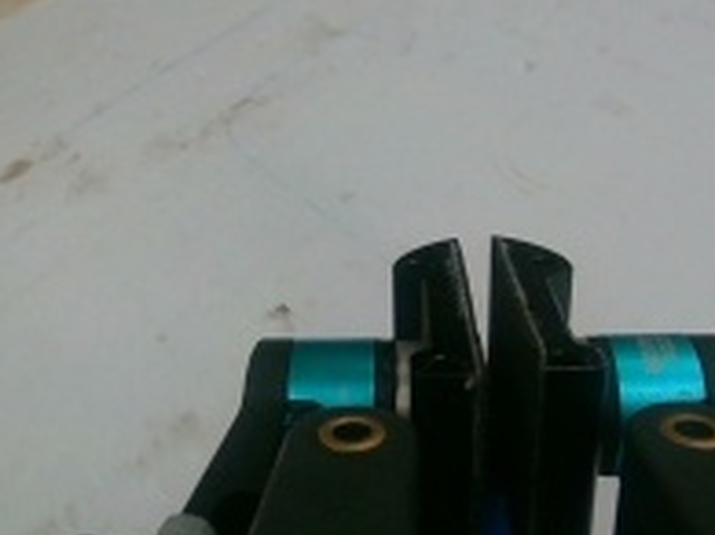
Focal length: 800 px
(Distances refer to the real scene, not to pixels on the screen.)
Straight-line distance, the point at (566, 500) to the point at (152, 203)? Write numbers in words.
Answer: twenty-eight centimetres
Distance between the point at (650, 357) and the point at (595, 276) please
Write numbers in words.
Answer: eighteen centimetres
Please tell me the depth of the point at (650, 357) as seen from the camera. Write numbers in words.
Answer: nine centimetres
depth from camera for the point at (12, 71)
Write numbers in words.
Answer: forty-three centimetres
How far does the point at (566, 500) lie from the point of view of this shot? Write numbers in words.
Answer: nine centimetres
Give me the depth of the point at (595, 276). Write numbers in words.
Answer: twenty-six centimetres
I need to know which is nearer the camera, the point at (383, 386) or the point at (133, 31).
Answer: the point at (383, 386)
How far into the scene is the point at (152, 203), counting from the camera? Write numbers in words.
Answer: thirty-four centimetres
